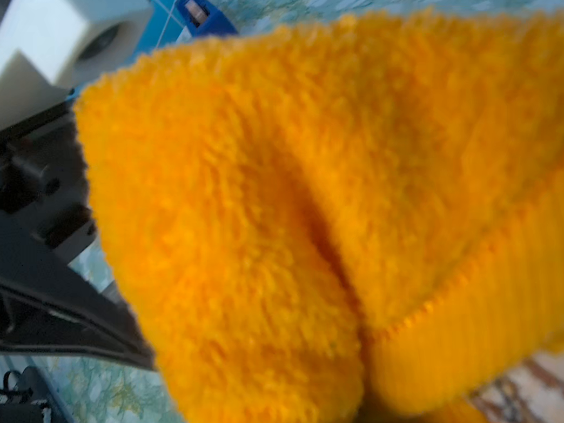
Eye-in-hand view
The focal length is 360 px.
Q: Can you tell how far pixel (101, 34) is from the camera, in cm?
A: 9.7 cm
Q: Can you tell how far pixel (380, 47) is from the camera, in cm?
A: 4.9 cm
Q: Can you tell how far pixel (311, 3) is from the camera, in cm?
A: 52.4 cm
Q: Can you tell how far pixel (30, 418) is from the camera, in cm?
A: 46.0 cm
